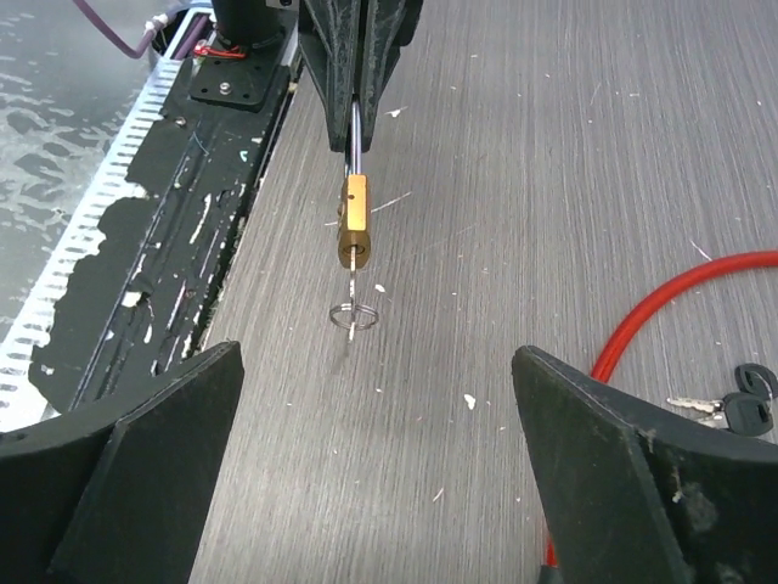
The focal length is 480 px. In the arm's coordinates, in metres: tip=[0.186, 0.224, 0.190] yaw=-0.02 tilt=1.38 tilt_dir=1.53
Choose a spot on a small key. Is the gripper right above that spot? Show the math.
Small key: at (747, 416)
Spot straight below the gripper: (354, 461)
Error right in the image ~ 0.262 m
Error up in the image ~ 0.027 m
Image right, in the arm's axes = (cos(yaw), sin(yaw)) = (cos(-0.02), sin(-0.02)) = (1.000, -0.020)
Image up, in the arm's axes = (-sin(yaw), cos(yaw)) = (0.020, 1.000)
Move = error right * image right + error up * image up = 0.262 * (1.000, -0.020) + 0.027 * (0.020, 1.000) = (0.263, 0.022) m
Goal = tip + move = (0.186, 0.224) + (0.263, 0.022) = (0.449, 0.246) m
Length of the move = sqrt(0.263**2 + 0.022**2) = 0.264 m
Lined up (within 0.02 m)? 0.264 >= 0.02, so no
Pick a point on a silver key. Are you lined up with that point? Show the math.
Silver key: at (709, 406)
Spot straight below the gripper: (354, 461)
Error right in the image ~ 0.247 m
Error up in the image ~ 0.037 m
Image right, in the arm's axes = (cos(yaw), sin(yaw)) = (cos(-0.02), sin(-0.02)) = (1.000, -0.020)
Image up, in the arm's axes = (-sin(yaw), cos(yaw)) = (0.020, 1.000)
Move = error right * image right + error up * image up = 0.247 * (1.000, -0.020) + 0.037 * (0.020, 1.000) = (0.248, 0.032) m
Goal = tip + move = (0.186, 0.224) + (0.248, 0.032) = (0.434, 0.256) m
Length of the move = sqrt(0.248**2 + 0.032**2) = 0.250 m
Lined up (within 0.02 m)? 0.250 >= 0.02, so no
